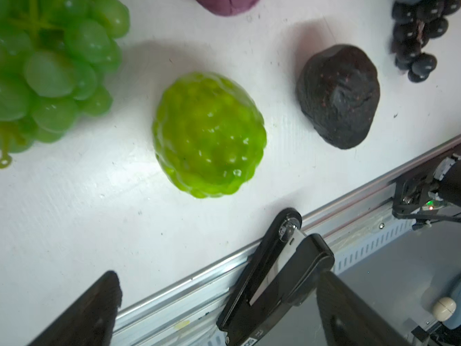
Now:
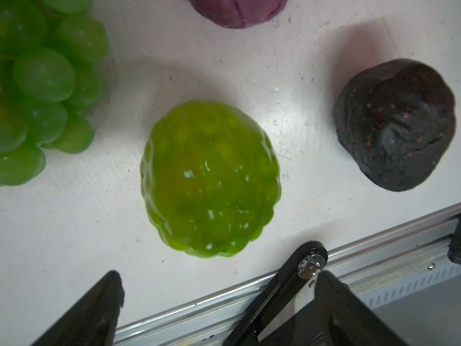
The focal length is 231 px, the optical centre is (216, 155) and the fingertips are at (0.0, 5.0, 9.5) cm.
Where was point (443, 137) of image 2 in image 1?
[373, 96]
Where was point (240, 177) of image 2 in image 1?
[239, 118]
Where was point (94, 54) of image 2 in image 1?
[119, 31]
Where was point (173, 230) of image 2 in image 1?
[190, 168]
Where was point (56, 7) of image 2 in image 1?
out of view
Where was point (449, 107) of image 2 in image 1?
[374, 74]
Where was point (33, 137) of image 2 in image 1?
[76, 90]
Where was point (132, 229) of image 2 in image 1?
[135, 201]
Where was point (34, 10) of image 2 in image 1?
out of view
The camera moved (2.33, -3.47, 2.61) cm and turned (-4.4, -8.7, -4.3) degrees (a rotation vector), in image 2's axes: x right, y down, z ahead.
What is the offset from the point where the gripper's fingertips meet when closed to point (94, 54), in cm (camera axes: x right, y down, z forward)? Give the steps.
Same point in image 1: (119, 31)
Lens distortion: small
Corrected for the turn = (119, 31) rotated by (4.4, 8.7, 4.3) degrees = (165, 8)
Shift in x = 165 − 94 = 71 px
Pixels from centre = 165 − 216 = -51 px
Depth = (focal length × move right − pixels from centre × move ahead) ÷ shift = (231 × 2.33 − (-51) × 2.61) ÷ 71 = (538.23 − (-133.11)) ÷ 71 = 671.34 ÷ 71 = 9.5 cm
Right of the camera ≈ -5.0 cm
Down from the camera ≈ -3.9 cm
From the fingertips = (right, down, depth) − fingertips = (-5.0, -3.9, 9.5) − (0.0, 5.0, 9.5) = (-5.0, -8.9, 0.0) cm
Between the fingers? no
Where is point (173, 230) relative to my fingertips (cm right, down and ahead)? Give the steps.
Same point in image 1: (190, 168)
Lens distortion: small
Corrected for the turn = (190, 168) rotated by (4.4, 8.7, 4.3) degrees = (225, 150)
Shift in y = 150 − 230 = -80 px
Pixels from centre = 150 − 155 = -5 px
Depth = (focal length × move down − pixels from centre × move ahead) ÷ shift = (231 × (-3.47) − (-5) × 2.61) ÷ (-80) = (-801.57 − (-13.05)) ÷ (-80) = -788.52 ÷ (-80) = 9.9 cm
Right of the camera ≈ -1.8 cm
Down from the camera ≈ 3.0 cm
From the fingertips = (right, down, depth) − fingertips = (-1.8, 3.0, 9.9) − (0.0, 5.0, 9.5) = (-1.8, -2.0, 0.4) cm
Between the fingers? maybe
